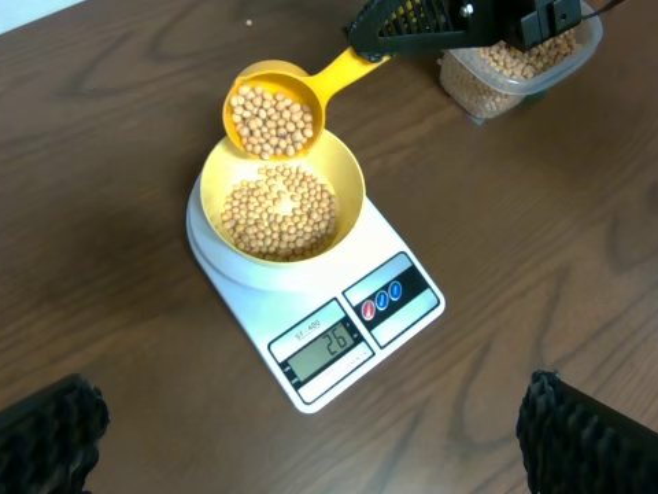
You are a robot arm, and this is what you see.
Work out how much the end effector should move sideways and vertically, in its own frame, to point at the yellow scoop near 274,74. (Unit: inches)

Move the gripper 1.0 inches left and 1.8 inches up.

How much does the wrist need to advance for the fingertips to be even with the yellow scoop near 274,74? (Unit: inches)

The yellow scoop near 274,74 is 8.6 inches ahead.

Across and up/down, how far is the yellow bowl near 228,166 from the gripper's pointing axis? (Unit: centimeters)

The alignment correction needed for the yellow bowl near 228,166 in the gripper frame is 6.8 centimeters left and 2.5 centimeters down.

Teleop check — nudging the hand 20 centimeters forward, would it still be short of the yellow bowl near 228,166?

yes

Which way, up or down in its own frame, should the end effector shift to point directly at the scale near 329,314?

In the end effector's frame, the vertical direction toward the scale near 329,314 is down.

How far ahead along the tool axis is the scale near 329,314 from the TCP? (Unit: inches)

The scale near 329,314 is 8.8 inches ahead.

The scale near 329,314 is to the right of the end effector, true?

yes

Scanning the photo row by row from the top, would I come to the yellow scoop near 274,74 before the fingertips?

Yes.

